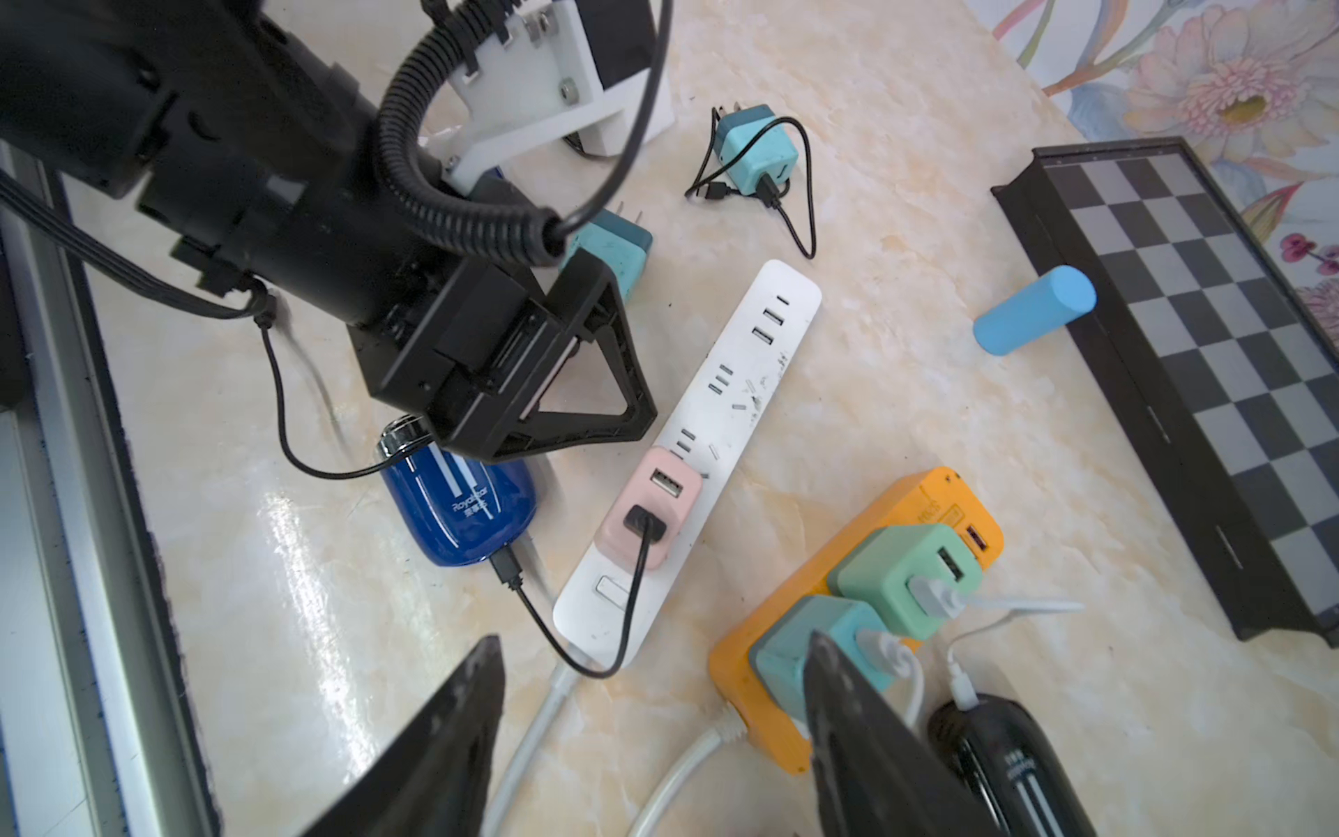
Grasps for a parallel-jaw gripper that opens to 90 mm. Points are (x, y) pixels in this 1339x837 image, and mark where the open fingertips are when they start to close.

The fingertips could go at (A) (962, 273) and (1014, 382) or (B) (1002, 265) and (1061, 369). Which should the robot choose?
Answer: B

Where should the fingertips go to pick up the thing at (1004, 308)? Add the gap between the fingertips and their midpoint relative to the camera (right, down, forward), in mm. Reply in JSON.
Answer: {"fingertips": [[1002, 282], [1054, 351]], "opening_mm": 51, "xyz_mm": [240, -51, 299]}

